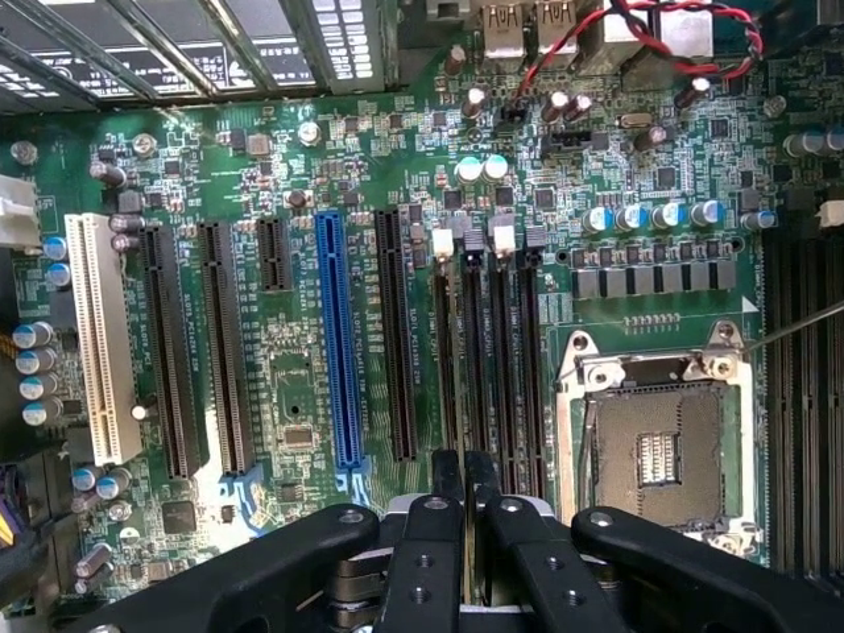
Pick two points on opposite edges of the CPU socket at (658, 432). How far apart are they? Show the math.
Actual span ~ 7.8 cm
Edges: (556, 437), (754, 428)
Apparent span = sqrt((754 - 556)**2 + (437 - 428)**2) = 198 px
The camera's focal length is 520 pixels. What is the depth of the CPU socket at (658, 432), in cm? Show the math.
Distance = focal length * actual span / apparent span = 520 * 7.8 / 198 = 20.5 cm
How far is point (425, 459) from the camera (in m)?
0.197
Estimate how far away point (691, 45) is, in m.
0.159
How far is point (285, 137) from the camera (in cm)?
18.6
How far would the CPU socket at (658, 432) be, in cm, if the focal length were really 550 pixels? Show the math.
Distance = focal length * actual span / apparent span = 550 * 7.8 / 198 = 21.7 cm
